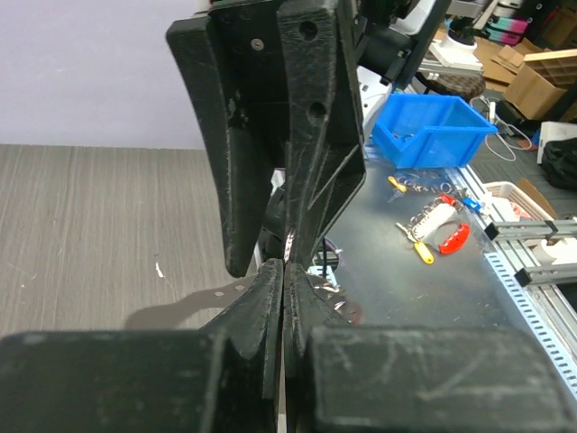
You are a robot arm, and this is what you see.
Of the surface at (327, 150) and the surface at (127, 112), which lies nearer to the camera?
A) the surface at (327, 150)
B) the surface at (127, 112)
A)
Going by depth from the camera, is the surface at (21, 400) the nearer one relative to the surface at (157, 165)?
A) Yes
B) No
A)
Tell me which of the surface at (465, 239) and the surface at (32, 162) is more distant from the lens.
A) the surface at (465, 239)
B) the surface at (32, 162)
A)
